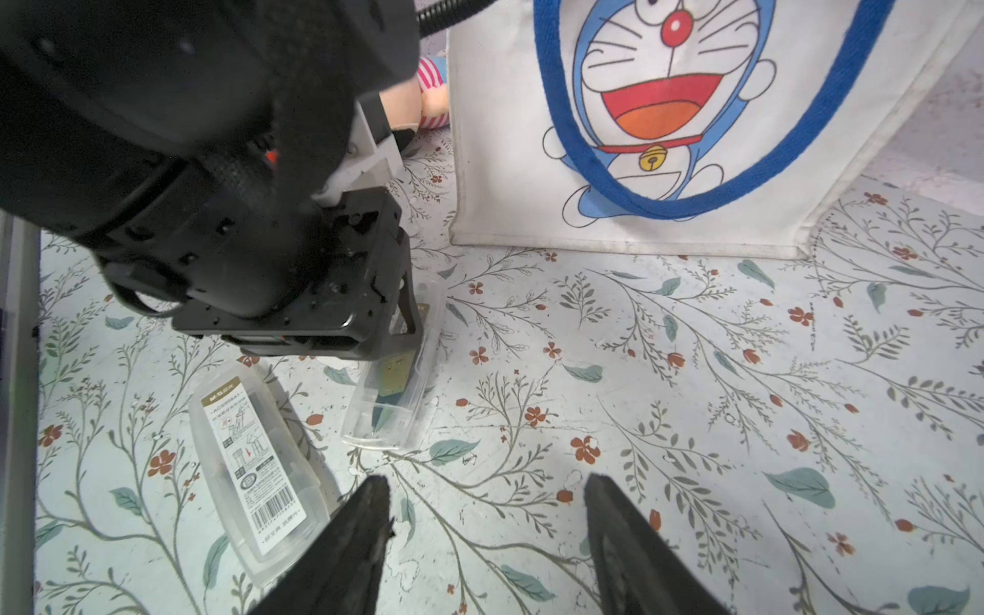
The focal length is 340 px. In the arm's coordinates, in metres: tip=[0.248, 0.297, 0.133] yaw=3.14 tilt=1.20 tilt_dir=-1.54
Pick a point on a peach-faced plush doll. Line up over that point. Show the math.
Peach-faced plush doll: pixel (415, 101)
Going straight down, the gripper lands at: (505, 563)
Offset right in the picture ≈ -0.089 m
Offset up in the picture ≈ 0.387 m
Picture right, in the arm's axes = (cos(yaw), sin(yaw)) = (cos(3.14), sin(3.14)) = (-1.000, 0.002)
Picture up, in the arm's axes = (-sin(yaw), cos(yaw)) = (-0.002, -1.000)
Move = offset right · picture right + offset up · picture up = -0.089 · (-1.000, 0.002) + 0.387 · (-0.002, -1.000) = (0.088, -0.387) m
New position = tip + move = (0.248, 0.297) + (0.088, -0.387) = (0.336, -0.090) m
Length of the move = √(0.088² + (-0.387)²) = 0.397 m
Lined up already (within 0.02 m)? 0.397 ≥ 0.02, so no
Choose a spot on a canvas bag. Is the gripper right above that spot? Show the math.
Canvas bag: pixel (722, 109)
Going straight down, the gripper lands at: (505, 563)
Offset right in the picture ≈ 0.162 m
Offset up in the picture ≈ 0.228 m
Picture right, in the arm's axes = (cos(yaw), sin(yaw)) = (cos(3.14), sin(3.14)) = (-1.000, 0.002)
Picture up, in the arm's axes = (-sin(yaw), cos(yaw)) = (-0.002, -1.000)
Move = offset right · picture right + offset up · picture up = 0.162 · (-1.000, 0.002) + 0.228 · (-0.002, -1.000) = (-0.162, -0.228) m
New position = tip + move = (0.248, 0.297) + (-0.162, -0.228) = (0.086, 0.069) m
Length of the move = √((-0.162)² + (-0.228)²) = 0.280 m
Lined up (within 0.02 m)? 0.280 ≥ 0.02, so no
